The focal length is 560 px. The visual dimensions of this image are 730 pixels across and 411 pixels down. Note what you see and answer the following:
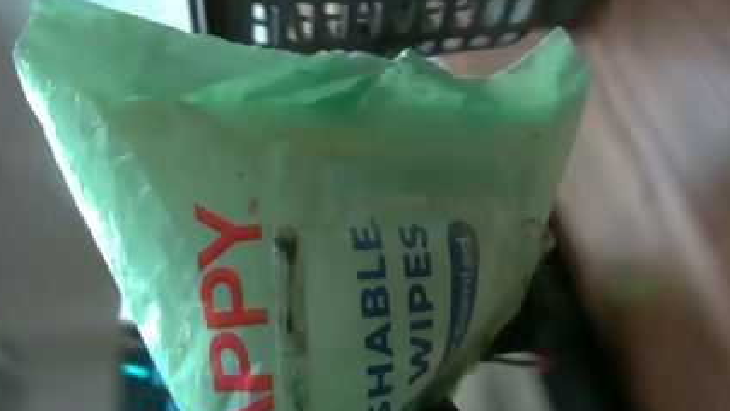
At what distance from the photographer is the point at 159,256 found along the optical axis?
0.205 feet

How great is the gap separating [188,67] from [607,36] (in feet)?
1.260

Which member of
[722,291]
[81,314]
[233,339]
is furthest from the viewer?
[81,314]

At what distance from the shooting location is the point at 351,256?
6.4cm

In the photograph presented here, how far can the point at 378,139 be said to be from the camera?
0.073m

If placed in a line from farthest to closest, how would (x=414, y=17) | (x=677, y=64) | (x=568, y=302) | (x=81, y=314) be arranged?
(x=81, y=314), (x=568, y=302), (x=414, y=17), (x=677, y=64)

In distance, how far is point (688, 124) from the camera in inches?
12.78

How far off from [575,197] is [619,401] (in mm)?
153

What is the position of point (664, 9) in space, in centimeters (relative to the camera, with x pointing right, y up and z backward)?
(18.0, 11.8, -33.7)

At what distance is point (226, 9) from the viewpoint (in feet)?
1.070

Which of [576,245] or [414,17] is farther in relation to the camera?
[576,245]

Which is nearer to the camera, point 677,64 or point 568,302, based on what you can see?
point 677,64

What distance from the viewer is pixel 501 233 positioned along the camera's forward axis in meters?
0.077

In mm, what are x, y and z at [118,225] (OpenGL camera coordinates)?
(-29, -2, -64)

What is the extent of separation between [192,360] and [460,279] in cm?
3.4

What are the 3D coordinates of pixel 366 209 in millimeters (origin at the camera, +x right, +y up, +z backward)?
(0, -1, -67)

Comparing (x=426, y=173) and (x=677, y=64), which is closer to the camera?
(x=426, y=173)

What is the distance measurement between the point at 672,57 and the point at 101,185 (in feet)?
1.162

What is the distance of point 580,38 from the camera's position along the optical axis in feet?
1.379

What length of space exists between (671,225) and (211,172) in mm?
346

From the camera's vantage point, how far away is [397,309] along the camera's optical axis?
6.5 cm

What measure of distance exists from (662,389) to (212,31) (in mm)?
360

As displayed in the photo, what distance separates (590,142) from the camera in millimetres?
416
